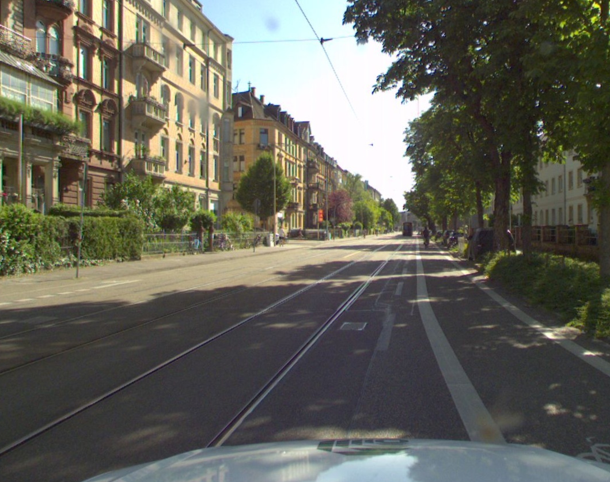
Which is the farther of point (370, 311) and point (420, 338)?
point (370, 311)

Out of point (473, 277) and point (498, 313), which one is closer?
point (498, 313)

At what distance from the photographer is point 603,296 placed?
8.49 meters

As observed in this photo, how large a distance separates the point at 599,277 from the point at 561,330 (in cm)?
257

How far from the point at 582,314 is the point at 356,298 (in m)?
4.73

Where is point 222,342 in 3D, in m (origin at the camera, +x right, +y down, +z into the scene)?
(-1.03, 1.31, 7.45)

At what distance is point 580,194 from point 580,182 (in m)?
0.99

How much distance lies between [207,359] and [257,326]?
2125 millimetres

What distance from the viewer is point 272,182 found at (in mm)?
57681

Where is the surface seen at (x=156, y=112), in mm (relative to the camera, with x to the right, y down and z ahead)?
(-9796, -8620, 38746)

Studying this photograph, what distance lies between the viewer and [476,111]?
2067 cm

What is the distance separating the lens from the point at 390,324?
869 centimetres

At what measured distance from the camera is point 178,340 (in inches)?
304

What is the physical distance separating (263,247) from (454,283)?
1007 inches

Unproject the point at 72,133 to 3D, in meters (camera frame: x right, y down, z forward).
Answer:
(-11.70, -5.47, 29.66)

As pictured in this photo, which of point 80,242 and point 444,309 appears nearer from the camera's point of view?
point 444,309

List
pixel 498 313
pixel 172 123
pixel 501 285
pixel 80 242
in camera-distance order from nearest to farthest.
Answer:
pixel 498 313, pixel 501 285, pixel 80 242, pixel 172 123

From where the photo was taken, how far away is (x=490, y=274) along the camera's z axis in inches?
683

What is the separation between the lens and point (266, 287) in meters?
14.2

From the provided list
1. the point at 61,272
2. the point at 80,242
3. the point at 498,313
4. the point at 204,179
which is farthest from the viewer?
the point at 204,179

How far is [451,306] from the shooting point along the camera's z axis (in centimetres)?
1041

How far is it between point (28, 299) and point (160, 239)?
16.7 meters

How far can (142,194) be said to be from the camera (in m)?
29.4
